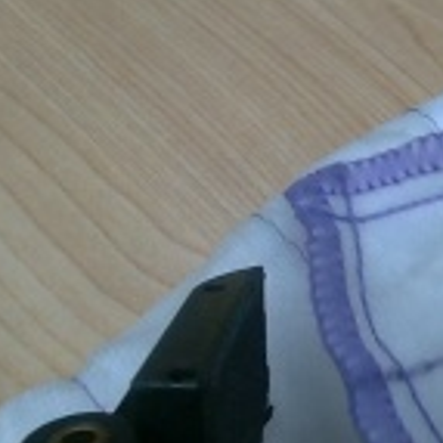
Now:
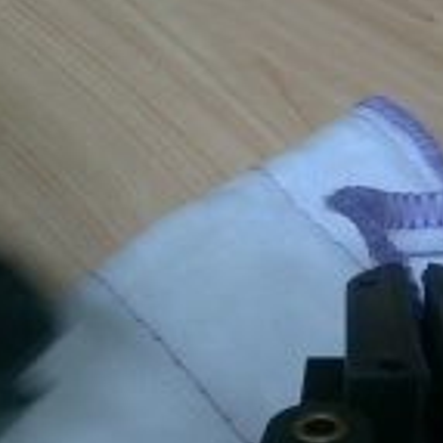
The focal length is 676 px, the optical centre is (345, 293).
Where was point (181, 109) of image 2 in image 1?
[312, 55]
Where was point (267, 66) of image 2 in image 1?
[397, 12]
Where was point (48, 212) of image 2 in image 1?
[185, 157]
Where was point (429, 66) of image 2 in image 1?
out of view
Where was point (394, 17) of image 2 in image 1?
out of view
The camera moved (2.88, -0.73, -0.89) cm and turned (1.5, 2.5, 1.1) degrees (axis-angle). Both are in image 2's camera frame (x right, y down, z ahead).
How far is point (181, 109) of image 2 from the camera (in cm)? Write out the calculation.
Match in image 1: (312, 55)
Lens distortion: small
Without the rotation = (312, 55) rotated by (-1.5, -2.5, -1.1) degrees = (278, 75)
Parallax in x = 278 − 181 = 97 px
Pixels from centre = 278 − 345 = -67 px
Depth = (focal length × move right − pixels from centre × move ahead) / parallax = (676 × 2.88 − (-67) × (-0.89)) / 97 = (1946.88 − 59.63) / 97 = 1887.25 / 97 = 19.5 cm
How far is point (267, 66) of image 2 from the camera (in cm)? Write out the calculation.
Match in image 1: (397, 12)
Lens distortion: small
Without the rotation = (397, 12) rotated by (-1.5, -2.5, -1.1) degrees = (362, 32)
Parallax in x = 362 − 267 = 95 px
Pixels from centre = 362 − 345 = 17 px
Depth = (focal length × move right − pixels from centre × move ahead) / parallax = (676 × 2.88 − 17 × (-0.89)) / 95 = (1946.88 − (-15.13)) / 95 = 1962.01 / 95 = 20.7 cm
